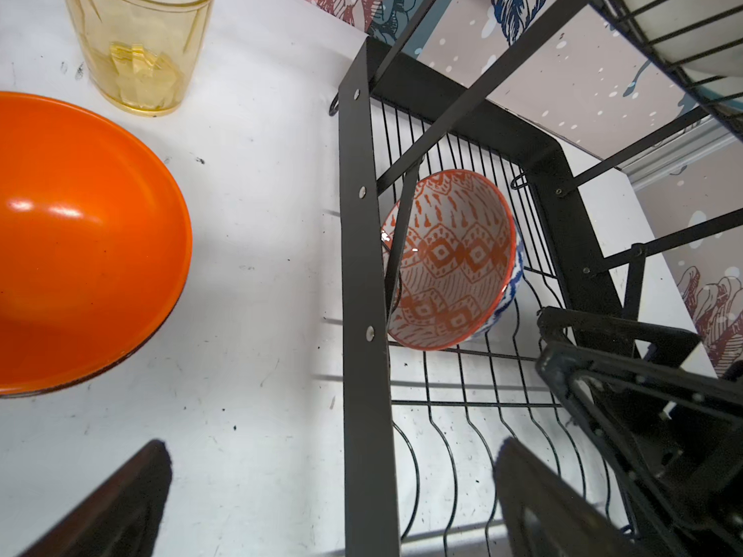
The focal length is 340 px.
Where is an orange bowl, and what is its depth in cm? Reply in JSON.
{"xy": [24, 236], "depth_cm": 16.0}
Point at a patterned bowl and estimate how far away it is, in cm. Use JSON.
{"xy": [460, 267], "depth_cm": 26.0}
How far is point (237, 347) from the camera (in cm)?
21.7
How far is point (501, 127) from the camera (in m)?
0.391
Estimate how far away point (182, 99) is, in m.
0.261
